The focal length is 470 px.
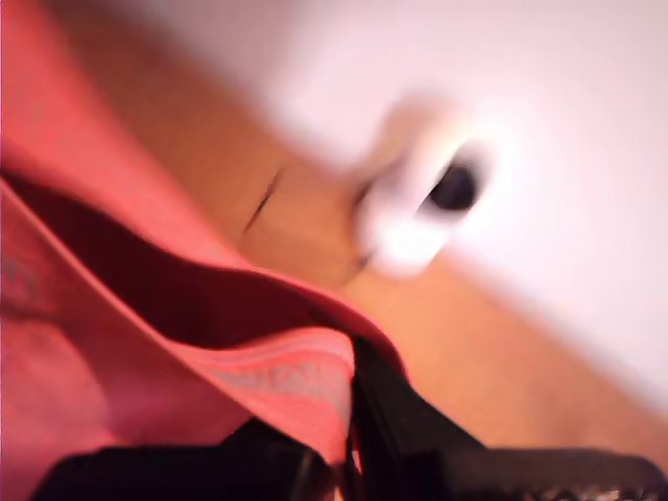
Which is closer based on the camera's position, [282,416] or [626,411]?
[282,416]

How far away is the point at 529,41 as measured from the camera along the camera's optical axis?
1.192 feet

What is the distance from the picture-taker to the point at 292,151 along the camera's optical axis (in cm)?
46.1

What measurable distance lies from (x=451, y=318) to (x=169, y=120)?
0.301 metres

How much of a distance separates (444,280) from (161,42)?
0.370 meters

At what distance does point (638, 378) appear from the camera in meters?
0.467

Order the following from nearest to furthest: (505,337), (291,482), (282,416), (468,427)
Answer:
(291,482) → (282,416) → (468,427) → (505,337)

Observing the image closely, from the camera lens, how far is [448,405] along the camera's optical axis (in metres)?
0.348

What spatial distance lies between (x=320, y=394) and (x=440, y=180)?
325 millimetres

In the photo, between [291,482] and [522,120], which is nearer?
[291,482]

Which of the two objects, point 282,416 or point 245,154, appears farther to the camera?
point 245,154

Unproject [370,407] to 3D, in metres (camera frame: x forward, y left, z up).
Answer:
(0.095, -0.006, -0.031)

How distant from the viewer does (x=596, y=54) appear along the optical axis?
0.349 meters

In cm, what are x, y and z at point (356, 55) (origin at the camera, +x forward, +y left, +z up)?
(43.2, -1.5, 17.7)

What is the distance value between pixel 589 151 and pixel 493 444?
242 millimetres

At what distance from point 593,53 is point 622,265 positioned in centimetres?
18.9

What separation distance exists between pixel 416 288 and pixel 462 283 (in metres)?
0.057

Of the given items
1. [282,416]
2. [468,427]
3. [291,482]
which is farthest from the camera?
[468,427]

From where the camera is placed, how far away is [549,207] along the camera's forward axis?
0.428 m

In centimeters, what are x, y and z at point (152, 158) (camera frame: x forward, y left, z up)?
(38.4, 15.1, 7.5)

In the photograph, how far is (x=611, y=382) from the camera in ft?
1.455

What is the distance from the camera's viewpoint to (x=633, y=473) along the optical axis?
53mm

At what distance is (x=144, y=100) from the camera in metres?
0.424
